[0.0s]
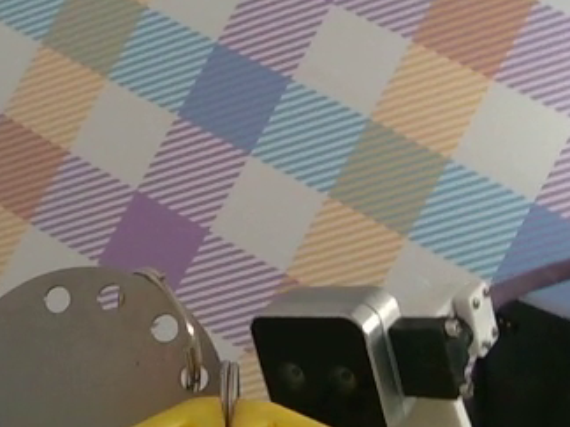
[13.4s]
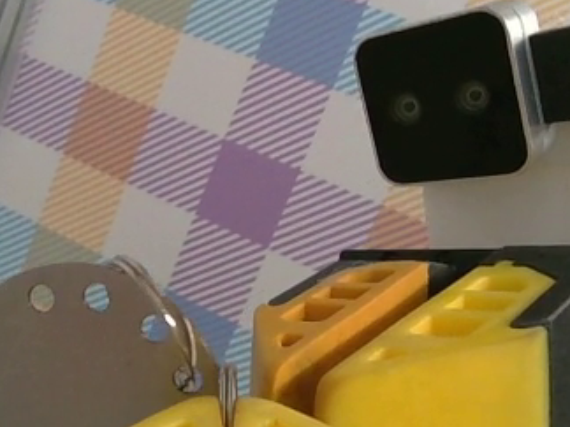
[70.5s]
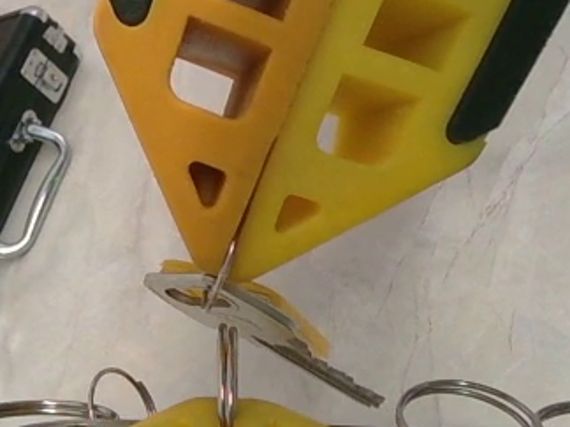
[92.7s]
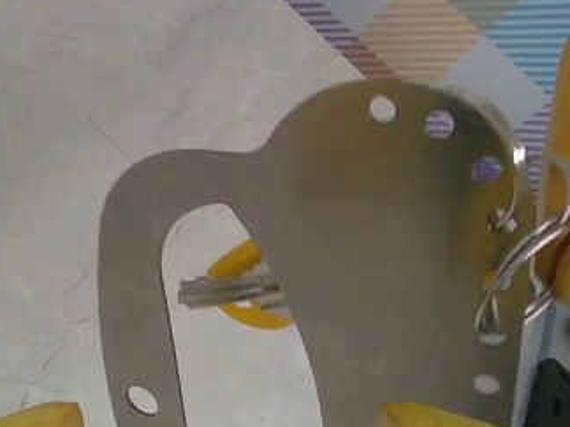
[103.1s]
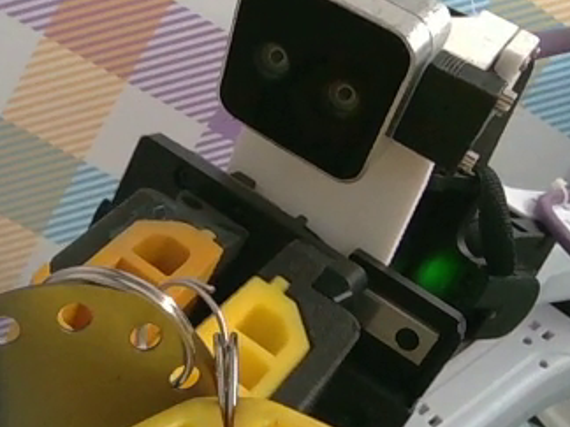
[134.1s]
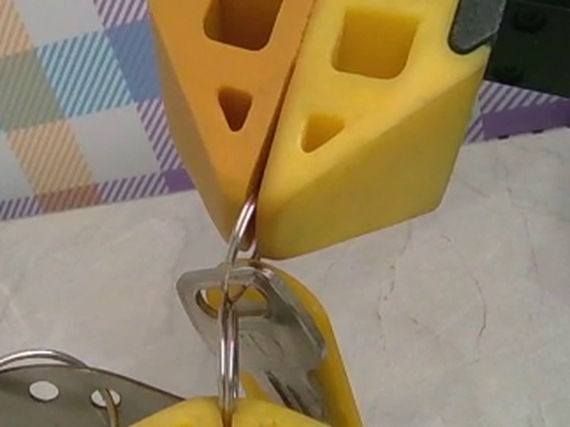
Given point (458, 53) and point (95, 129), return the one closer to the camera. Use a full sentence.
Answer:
The nearer to the camera, of point (458, 53) and point (95, 129), is point (458, 53).
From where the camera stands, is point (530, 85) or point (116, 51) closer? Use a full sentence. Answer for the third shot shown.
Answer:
From the camera's viewpoint, the closer of point (530, 85) and point (116, 51) is point (116, 51).
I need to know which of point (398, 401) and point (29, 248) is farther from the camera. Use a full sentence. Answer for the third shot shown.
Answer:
Between point (398, 401) and point (29, 248), the greater distance from the camera belongs to point (29, 248).
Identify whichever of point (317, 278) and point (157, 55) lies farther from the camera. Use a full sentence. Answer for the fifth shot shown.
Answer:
Between point (317, 278) and point (157, 55), the greater distance from the camera belongs to point (157, 55).
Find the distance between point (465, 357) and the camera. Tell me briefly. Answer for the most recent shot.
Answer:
In camera coordinates, point (465, 357) has a depth of 42.9cm.
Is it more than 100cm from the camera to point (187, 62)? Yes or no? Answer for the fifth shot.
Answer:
no
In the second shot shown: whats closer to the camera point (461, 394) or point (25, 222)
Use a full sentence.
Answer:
Between point (25, 222) and point (461, 394), the nearer to the camera turns out to be point (461, 394).
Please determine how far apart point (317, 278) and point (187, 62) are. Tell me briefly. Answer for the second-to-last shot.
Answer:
The 3D distance between point (317, 278) and point (187, 62) comes to 51.8cm.
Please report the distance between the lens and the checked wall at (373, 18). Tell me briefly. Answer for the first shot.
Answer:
The checked wall at (373, 18) sits 70.1cm from the camera.
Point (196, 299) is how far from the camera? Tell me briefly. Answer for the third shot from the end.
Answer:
In camera coordinates, point (196, 299) has a depth of 13.6cm.
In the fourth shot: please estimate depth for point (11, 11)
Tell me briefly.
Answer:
The camera sees point (11, 11) at a depth of 41.1cm.
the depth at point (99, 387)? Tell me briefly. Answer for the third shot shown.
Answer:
The camera's distance to point (99, 387) comes out to 38.9cm.
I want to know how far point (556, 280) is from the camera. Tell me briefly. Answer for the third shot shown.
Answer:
Point (556, 280) lies at roughly 30.3cm from the camera.
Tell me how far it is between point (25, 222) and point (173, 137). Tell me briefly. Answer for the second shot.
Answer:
Point (173, 137) lies at a distance from point (25, 222) of about 21.3cm.
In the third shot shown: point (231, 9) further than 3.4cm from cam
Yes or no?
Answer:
yes
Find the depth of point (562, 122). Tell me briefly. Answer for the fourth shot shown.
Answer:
Point (562, 122) is at a depth of 11.5cm.
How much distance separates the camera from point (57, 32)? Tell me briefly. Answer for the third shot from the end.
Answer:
Point (57, 32) is at a depth of 42.7cm.
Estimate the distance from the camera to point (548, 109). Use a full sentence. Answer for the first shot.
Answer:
Seen from the camera, point (548, 109) lies at a depth of 68.4cm.
